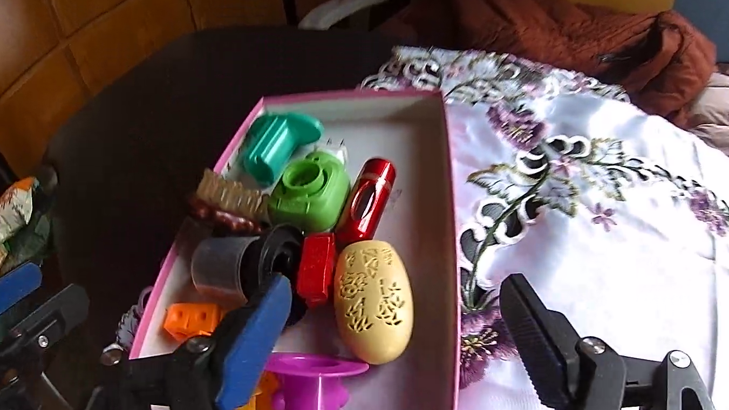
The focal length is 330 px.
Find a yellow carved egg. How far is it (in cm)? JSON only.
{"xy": [374, 307], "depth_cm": 15.7}
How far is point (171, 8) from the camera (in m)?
0.698
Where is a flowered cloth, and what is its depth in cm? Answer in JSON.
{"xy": [638, 232], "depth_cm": 21.4}
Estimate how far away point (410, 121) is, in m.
0.312
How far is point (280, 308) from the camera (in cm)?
10.4
